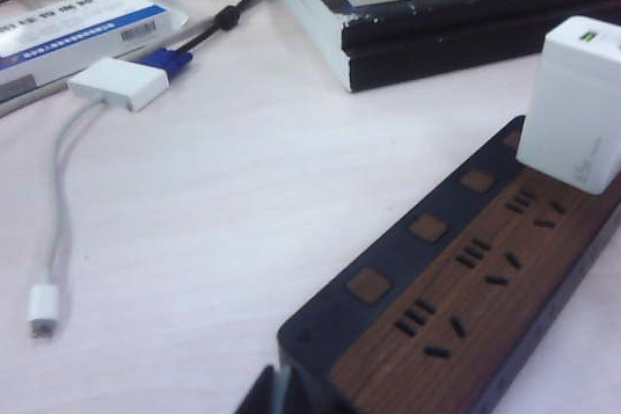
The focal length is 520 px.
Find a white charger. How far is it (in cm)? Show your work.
Pixel: (589, 104)
Endpoints: (553, 177), (615, 24)
Apparent span = √((615 − 553)² + (177 − 24)²) = 165 px
Actual span ≈ 7.4 cm
Distance = focal length × actual span ÷ apparent span = 520 × 7.4 ÷ 165 = 23.3 cm
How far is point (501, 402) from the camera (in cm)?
20.6
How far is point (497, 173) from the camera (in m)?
0.262
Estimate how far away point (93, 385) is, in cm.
21.8
